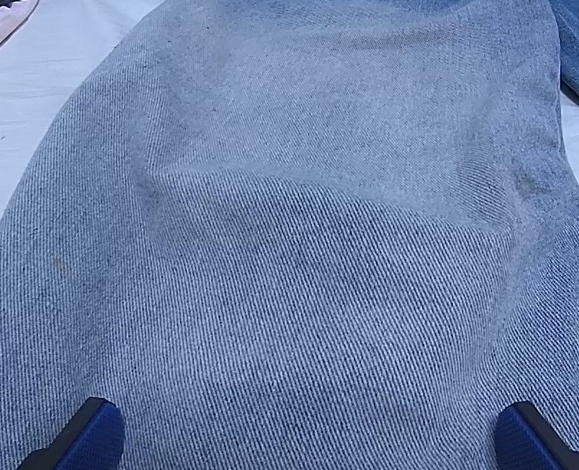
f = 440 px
For this photo, is pixel (178, 186) or pixel (254, 409) closer to the camera?
a: pixel (254, 409) b: pixel (178, 186)
-> a
Work out how far pixel (11, 8) is from the camera's viewpoint.
a: 16.9 centimeters b: 33.7 centimeters
-> b
How far back from the lens is pixel (11, 246)?
a: 11.4 centimeters b: 21.6 centimeters
-> a
distance from camera to pixel (431, 461)?
a: 1.2 centimeters b: 4.7 centimeters c: 9.5 centimeters d: 2.4 centimeters
-> c
